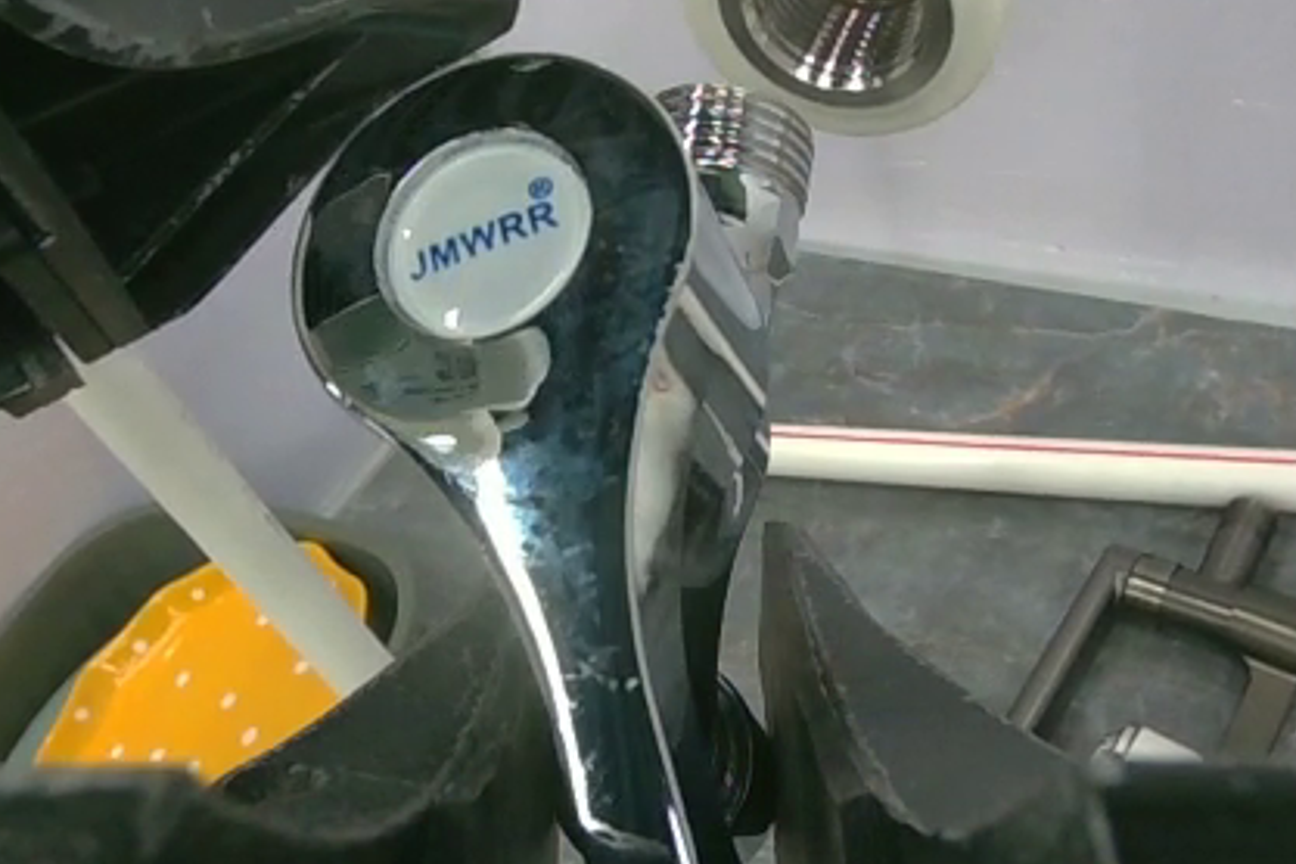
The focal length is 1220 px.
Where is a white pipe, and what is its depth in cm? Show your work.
Pixel: (141, 421)
Opposite edges: (201, 546), (256, 495)
Size in pixels = √((256 - 201)² + (546 - 495)²) = 75 px
Physical size ≈ 2.4 cm
Distance from the camera = focal length · physical size / size in pixels = 1220 · 2.4 / 75 = 39.0 cm
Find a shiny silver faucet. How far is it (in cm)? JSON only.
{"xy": [526, 284], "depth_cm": 7.9}
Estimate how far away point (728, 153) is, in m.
0.120
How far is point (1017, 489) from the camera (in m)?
0.540
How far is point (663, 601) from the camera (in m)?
0.087
